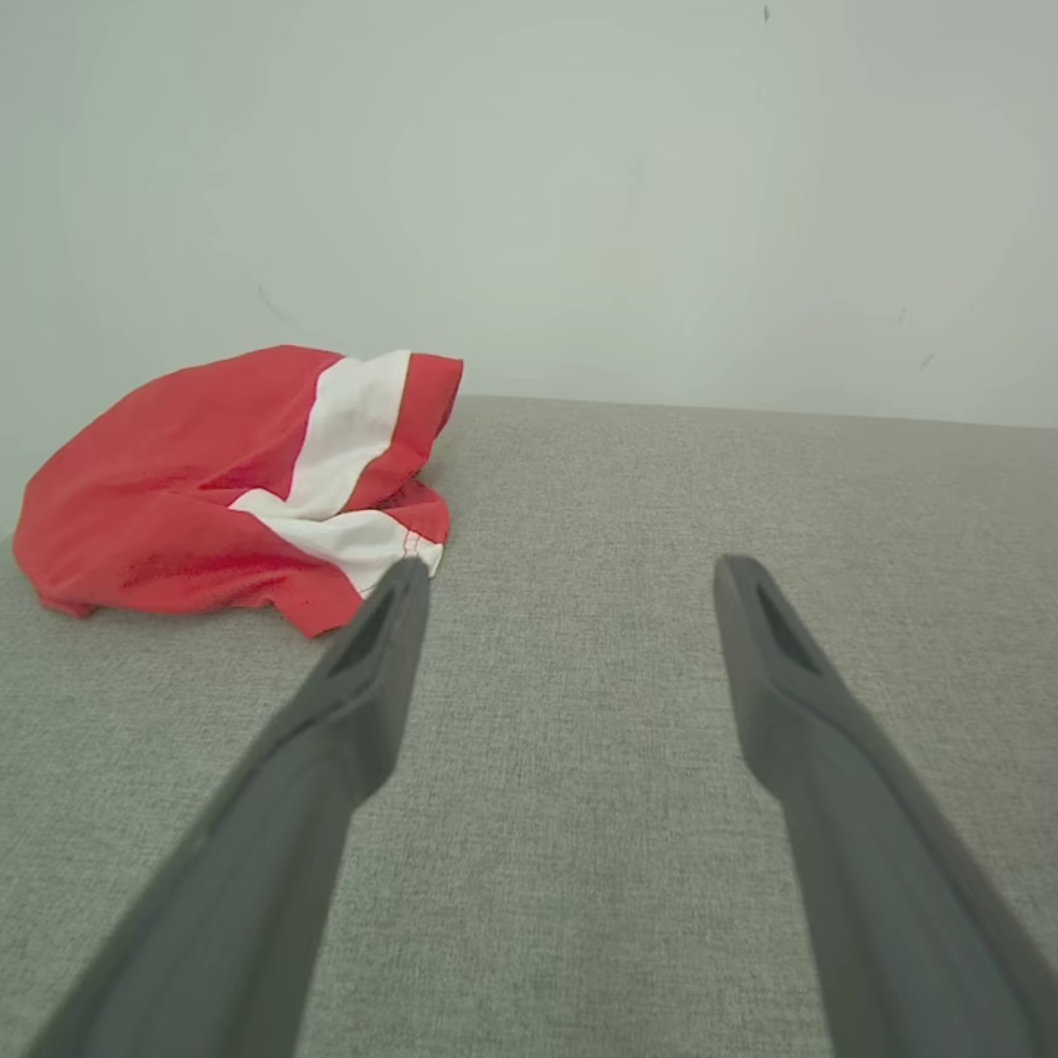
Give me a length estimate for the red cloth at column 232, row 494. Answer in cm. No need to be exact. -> 19
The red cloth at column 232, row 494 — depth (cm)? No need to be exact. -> 28
